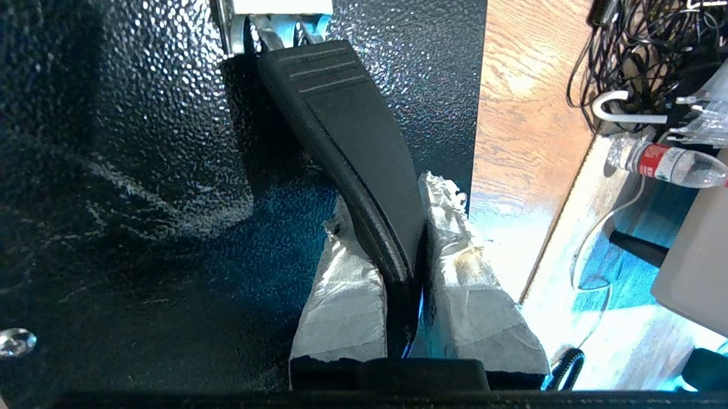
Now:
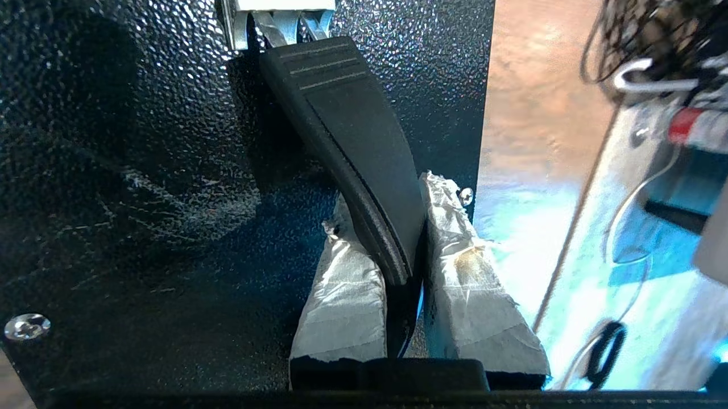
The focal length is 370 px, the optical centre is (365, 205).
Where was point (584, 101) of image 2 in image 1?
[566, 123]
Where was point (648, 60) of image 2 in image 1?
[625, 92]
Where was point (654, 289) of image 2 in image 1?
[612, 320]
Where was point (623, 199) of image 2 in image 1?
[592, 225]
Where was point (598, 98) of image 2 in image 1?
[579, 122]
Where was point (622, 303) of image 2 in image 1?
[583, 331]
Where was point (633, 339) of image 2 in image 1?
[589, 369]
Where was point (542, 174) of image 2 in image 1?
[523, 188]
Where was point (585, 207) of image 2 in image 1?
[557, 228]
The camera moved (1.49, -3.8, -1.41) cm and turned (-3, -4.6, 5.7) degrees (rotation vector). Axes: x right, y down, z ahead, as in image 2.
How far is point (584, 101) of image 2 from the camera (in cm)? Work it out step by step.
Same point in image 1: (566, 123)
Lens distortion: small
Without the rotation = (566, 123) rotated by (3, 4.6, -5.7) degrees = (599, 75)
Disparity in y = 75 - 101 = -26 px
Pixels from centre = 75 - 205 = -130 px
Depth = (focal length * move down - pixels from centre * move ahead) / disparity = (370 * (-3.8) - (-130) * (-1.41)) / (-26) = (-1406 - 183.3) / (-26) = -1589.3 / (-26) = 61.1 cm
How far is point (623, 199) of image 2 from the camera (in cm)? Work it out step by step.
Same point in image 1: (592, 225)
Lens distortion: small
Without the rotation = (592, 225) rotated by (3, 4.6, -5.7) degrees = (635, 181)
Disparity in y = 181 - 199 = -18 px
Pixels from centre = 181 - 205 = -24 px
Depth = (focal length * move down - pixels from centre * move ahead) / disparity = (370 * (-3.8) - (-24) * (-1.41)) / (-18) = (-1406 - 33.84) / (-18) = -1439.84 / (-18) = 80.0 cm
